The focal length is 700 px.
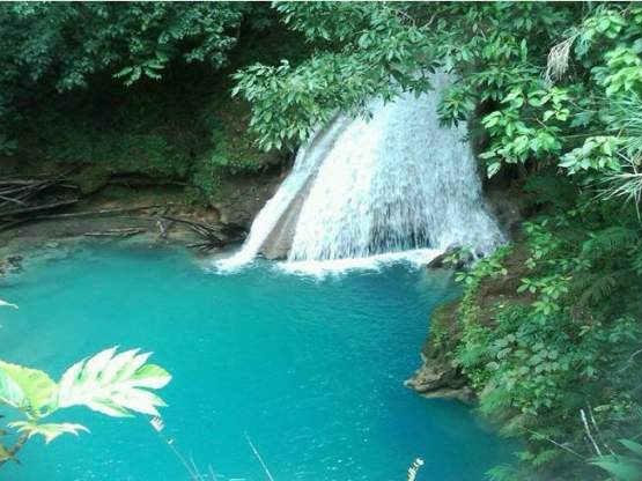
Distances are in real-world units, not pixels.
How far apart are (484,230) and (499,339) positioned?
157 inches

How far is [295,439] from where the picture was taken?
18.8ft

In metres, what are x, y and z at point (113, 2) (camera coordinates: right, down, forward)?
(-2.68, -3.07, 8.99)

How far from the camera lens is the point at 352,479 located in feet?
17.2

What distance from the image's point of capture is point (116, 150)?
10597mm

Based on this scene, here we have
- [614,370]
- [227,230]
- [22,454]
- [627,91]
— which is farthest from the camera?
[227,230]

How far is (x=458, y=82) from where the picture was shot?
4.77 metres

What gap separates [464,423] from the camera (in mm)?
5820

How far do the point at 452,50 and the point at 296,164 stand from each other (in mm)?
5544

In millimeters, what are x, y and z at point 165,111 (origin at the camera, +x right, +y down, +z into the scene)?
(-2424, -2017, 10877)

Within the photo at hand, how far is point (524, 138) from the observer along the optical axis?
3.62m

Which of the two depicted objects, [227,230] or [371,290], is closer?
[371,290]

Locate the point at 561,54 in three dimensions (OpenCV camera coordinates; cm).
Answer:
(128, -99, 372)

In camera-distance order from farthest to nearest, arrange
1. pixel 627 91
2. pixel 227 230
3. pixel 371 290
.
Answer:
pixel 227 230 > pixel 371 290 > pixel 627 91

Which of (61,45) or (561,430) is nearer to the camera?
(561,430)

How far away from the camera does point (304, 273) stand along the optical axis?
28.3 ft

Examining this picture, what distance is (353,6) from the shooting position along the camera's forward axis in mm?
4780

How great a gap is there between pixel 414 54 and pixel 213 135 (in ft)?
20.4

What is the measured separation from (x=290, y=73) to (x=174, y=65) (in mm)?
6270

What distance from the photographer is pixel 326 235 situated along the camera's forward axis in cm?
906

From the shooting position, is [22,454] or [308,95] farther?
[22,454]

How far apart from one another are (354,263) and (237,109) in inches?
124

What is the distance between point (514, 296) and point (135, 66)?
5.81 m
